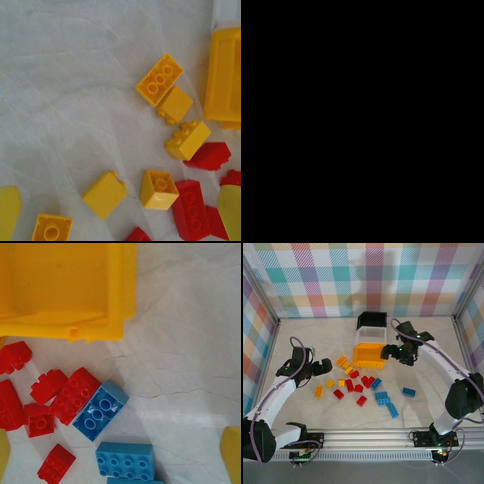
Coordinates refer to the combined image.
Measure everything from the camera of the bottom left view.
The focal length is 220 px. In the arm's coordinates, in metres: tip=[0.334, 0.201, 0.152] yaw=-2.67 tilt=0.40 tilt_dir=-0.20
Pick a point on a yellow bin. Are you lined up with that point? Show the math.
Yellow bin: at (121, 275)
Spot straight below the gripper: (157, 361)
Gap right in the image ≈ -0.014 m
Gap up in the image ≈ 0.073 m
Image right, in the arm's axes = (cos(yaw), sin(yaw)) = (cos(-2.67), sin(-2.67)) = (-0.891, -0.454)
Image up, in the arm's axes = (-sin(yaw), cos(yaw)) = (0.454, -0.891)
Move = gap right * image right + gap up * image up = -0.014 * (-0.891, -0.454) + 0.073 * (0.454, -0.891) = (0.046, -0.059) m
Target = tip + move = (0.334, 0.201) + (0.046, -0.059) = (0.380, 0.142) m
Distance to move = sqrt(0.046^2 + (-0.059)^2) = 0.075 m
Lined up (within 0.02 m)? 0.075 >= 0.02, so no
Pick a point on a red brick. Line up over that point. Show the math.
Red brick: at (73, 394)
Spot straight below the gripper: (157, 361)
Gap right in the image ≈ -0.086 m
Gap up in the image ≈ -0.039 m
Image right, in the arm's axes = (cos(yaw), sin(yaw)) = (cos(-2.67), sin(-2.67)) = (-0.891, -0.454)
Image up, in the arm's axes = (-sin(yaw), cos(yaw)) = (0.454, -0.891)
Move = gap right * image right + gap up * image up = -0.086 * (-0.891, -0.454) + (-0.039) * (0.454, -0.891) = (0.059, 0.074) m
Target = tip + move = (0.334, 0.201) + (0.059, 0.074) = (0.393, 0.275) m
Distance to move = sqrt(0.059^2 + 0.074^2) = 0.095 m
Lined up to begin with (within 0.02 m)? 0.095 >= 0.02, so no
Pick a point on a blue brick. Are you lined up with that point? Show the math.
Blue brick: at (100, 410)
Spot straight below the gripper: (157, 361)
Gap right in the image ≈ -0.055 m
Gap up in the image ≈ -0.052 m
Image right, in the arm's axes = (cos(yaw), sin(yaw)) = (cos(-2.67), sin(-2.67)) = (-0.891, -0.454)
Image up, in the arm's axes = (-sin(yaw), cos(yaw)) = (0.454, -0.891)
Move = gap right * image right + gap up * image up = -0.055 * (-0.891, -0.454) + (-0.052) * (0.454, -0.891) = (0.025, 0.071) m
Target = tip + move = (0.334, 0.201) + (0.025, 0.071) = (0.359, 0.272) m
Distance to move = sqrt(0.025^2 + 0.071^2) = 0.075 m
Lined up (within 0.02 m)? 0.075 >= 0.02, so no
